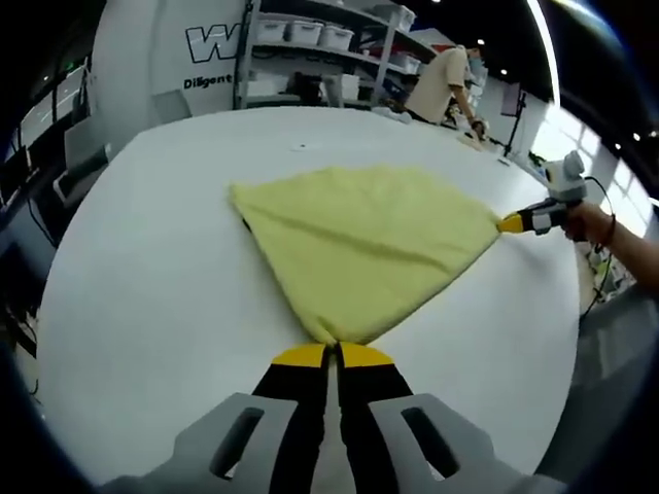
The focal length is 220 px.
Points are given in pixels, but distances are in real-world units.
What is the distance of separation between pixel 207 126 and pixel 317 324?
67.5 cm

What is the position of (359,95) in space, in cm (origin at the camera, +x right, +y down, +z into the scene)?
(32.3, -193.2, 228.7)

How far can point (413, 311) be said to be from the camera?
0.161 meters

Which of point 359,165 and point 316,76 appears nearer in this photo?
point 359,165

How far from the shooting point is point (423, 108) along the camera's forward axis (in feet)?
4.171

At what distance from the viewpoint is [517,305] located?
17.9 cm

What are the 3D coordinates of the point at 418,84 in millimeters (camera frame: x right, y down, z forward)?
(630, -1215, 1216)

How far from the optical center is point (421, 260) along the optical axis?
0.199 metres

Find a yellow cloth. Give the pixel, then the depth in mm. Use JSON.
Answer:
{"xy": [360, 242], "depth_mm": 198}

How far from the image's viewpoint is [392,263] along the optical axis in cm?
19.0

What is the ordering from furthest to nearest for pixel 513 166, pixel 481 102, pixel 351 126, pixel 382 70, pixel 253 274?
pixel 481 102 > pixel 382 70 > pixel 513 166 > pixel 351 126 > pixel 253 274

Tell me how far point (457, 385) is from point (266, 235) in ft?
0.661

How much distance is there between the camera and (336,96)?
53.49 inches

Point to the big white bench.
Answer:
(134, 288)

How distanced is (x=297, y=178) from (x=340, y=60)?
2.972 meters

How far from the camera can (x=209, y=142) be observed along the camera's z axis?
387 millimetres

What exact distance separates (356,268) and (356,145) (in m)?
0.375

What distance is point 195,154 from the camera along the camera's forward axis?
0.332 meters

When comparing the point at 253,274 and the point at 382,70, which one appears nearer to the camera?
the point at 253,274
